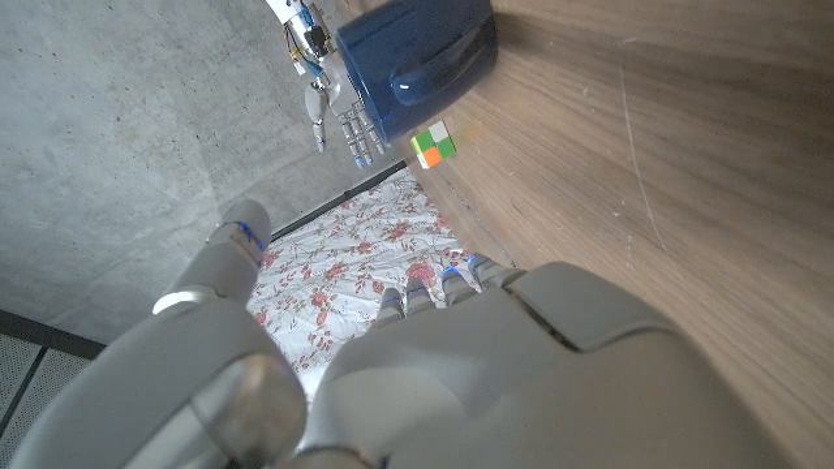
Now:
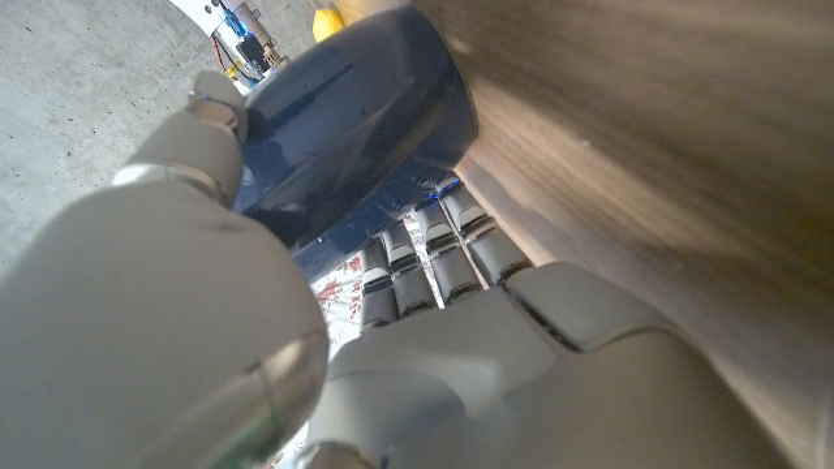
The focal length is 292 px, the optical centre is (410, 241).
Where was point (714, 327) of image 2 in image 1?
[605, 126]
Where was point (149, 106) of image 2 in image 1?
[196, 86]
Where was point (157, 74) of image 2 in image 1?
[208, 60]
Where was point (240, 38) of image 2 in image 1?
[308, 28]
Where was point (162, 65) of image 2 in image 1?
[214, 52]
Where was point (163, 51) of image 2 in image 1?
[218, 40]
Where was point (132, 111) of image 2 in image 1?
[180, 88]
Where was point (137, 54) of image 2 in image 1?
[195, 40]
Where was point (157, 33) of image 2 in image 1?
[215, 25]
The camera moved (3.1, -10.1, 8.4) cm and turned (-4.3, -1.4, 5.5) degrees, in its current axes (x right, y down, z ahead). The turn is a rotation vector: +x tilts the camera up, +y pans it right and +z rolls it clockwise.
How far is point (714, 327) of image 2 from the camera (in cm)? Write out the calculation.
In image 1: (605, 126)
Lens distortion: small, but non-square pixels can throw off triangulation
Estimated depth ≈ 7.2 cm
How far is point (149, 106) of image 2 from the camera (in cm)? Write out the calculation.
In image 1: (196, 86)
Lens distortion: small, but non-square pixels can throw off triangulation
Estimated depth ≈ 77.6 cm
